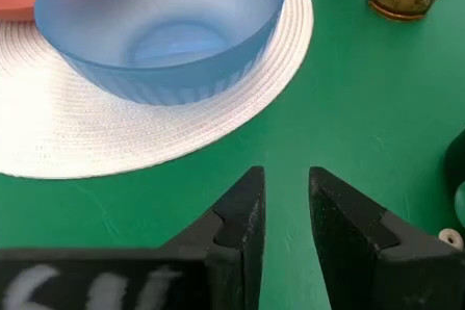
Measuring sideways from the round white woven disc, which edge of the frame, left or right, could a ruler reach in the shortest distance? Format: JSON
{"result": "left"}
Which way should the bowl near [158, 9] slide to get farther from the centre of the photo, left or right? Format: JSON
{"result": "left"}
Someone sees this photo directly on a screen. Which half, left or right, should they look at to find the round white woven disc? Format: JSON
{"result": "left"}
